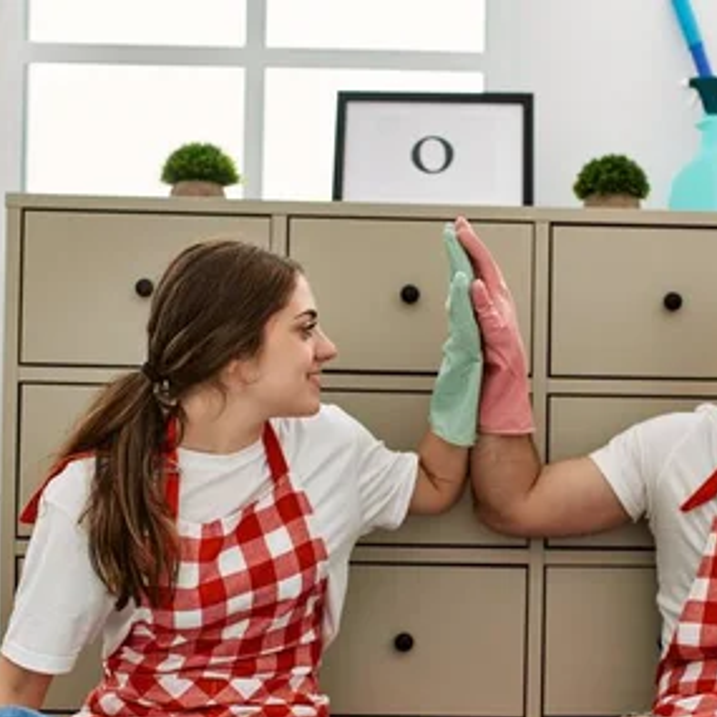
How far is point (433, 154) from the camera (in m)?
2.646
